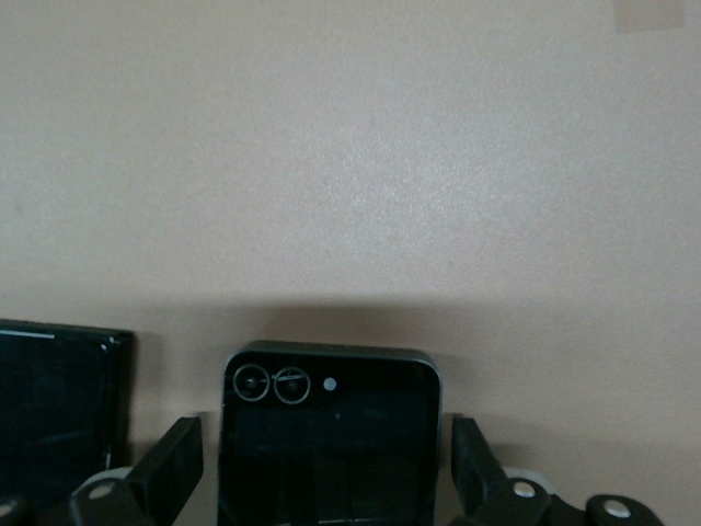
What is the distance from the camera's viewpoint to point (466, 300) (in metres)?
0.148

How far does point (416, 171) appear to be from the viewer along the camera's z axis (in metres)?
0.148

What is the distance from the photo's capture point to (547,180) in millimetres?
147

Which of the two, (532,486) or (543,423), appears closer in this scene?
(532,486)

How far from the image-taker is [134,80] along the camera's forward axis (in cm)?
15.1

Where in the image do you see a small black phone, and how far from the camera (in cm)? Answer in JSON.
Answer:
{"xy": [330, 439], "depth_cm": 14.0}

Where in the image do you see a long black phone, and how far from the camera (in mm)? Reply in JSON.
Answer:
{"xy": [60, 412], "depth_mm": 142}

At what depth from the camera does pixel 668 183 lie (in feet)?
0.476

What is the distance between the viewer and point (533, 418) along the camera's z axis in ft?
0.486

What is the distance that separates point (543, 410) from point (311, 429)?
0.081 metres

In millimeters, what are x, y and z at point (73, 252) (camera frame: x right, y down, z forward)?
(-102, -6, 153)

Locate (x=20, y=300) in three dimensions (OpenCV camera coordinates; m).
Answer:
(-0.122, 0.012, 0.154)

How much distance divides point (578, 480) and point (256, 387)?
0.384ft

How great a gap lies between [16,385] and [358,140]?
14.3 cm

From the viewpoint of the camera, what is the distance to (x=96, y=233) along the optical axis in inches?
6.00

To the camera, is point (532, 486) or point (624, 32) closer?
point (532, 486)

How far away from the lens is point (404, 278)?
149mm

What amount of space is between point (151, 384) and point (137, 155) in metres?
0.083
